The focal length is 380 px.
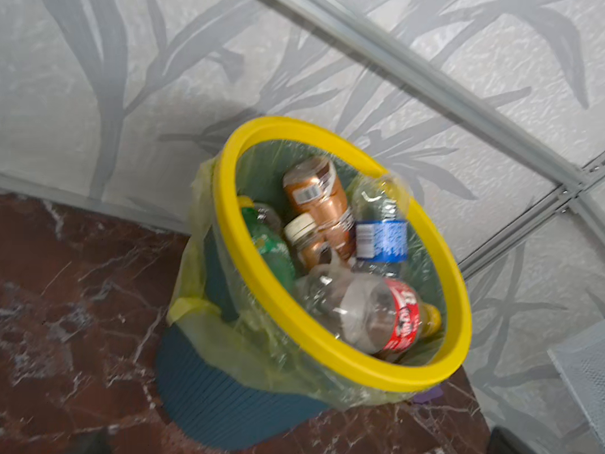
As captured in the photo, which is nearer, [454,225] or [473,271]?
[454,225]

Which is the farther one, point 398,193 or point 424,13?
point 424,13

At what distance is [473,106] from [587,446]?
1.959ft

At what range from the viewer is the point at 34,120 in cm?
49.5

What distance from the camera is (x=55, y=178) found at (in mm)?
561

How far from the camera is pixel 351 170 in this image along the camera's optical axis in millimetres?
456

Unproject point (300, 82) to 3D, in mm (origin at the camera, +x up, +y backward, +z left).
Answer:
(187, -532, 3)

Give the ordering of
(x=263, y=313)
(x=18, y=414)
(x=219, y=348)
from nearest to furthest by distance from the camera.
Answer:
1. (x=263, y=313)
2. (x=219, y=348)
3. (x=18, y=414)

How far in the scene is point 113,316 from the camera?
487 mm

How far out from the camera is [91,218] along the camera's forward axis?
555 mm

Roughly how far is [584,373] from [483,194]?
0.343m

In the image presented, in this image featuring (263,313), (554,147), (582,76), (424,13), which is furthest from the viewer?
(554,147)

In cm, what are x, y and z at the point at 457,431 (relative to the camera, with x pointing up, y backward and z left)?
(-35.8, -70.8, -28.8)

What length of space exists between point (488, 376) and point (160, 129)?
0.816m

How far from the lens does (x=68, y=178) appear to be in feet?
1.856

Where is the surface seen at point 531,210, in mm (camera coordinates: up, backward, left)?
(32, -829, -495)

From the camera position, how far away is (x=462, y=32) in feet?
1.709

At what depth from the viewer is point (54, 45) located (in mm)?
439

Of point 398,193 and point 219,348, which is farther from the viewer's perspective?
point 398,193

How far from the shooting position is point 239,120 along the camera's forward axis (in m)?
0.556

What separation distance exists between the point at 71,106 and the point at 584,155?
2.862 feet

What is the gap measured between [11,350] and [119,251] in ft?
0.585

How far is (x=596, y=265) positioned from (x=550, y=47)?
0.407m
